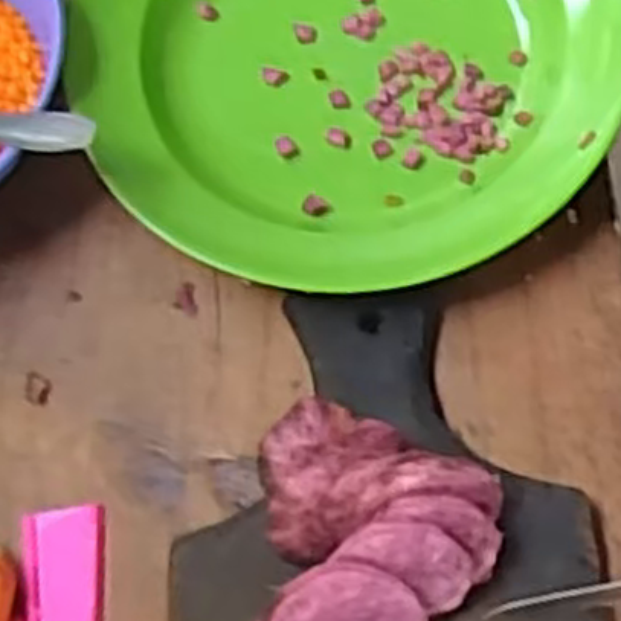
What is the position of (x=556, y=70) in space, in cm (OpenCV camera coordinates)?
(9.5, -9.3, 44.8)

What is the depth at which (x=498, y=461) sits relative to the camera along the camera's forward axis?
0.412 metres

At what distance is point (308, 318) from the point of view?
0.427 meters

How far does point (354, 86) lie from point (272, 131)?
39mm

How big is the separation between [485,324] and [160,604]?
14.8 centimetres

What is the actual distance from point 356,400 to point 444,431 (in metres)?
0.032

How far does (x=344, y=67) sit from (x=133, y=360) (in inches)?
5.67

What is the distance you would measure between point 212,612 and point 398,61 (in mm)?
220

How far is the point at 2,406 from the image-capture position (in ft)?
1.469

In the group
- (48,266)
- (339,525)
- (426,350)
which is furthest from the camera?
(48,266)

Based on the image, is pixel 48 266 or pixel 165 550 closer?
pixel 165 550

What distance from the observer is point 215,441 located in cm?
42.9

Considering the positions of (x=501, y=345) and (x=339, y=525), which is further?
(x=501, y=345)

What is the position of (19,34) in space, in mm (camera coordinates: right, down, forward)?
(-119, -113, 482)

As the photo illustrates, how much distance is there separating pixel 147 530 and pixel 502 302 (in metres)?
0.149

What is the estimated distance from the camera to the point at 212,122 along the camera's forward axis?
1.523 feet

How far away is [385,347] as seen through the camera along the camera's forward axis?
0.421 metres

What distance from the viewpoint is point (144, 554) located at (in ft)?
1.383

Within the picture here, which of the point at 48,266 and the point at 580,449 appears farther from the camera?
the point at 48,266

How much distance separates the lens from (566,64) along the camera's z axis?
444 mm

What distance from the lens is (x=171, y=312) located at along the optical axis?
44.9 cm

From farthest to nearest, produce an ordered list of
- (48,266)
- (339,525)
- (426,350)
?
(48,266) → (426,350) → (339,525)

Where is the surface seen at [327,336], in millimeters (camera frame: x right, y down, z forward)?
(6, 9, 424)
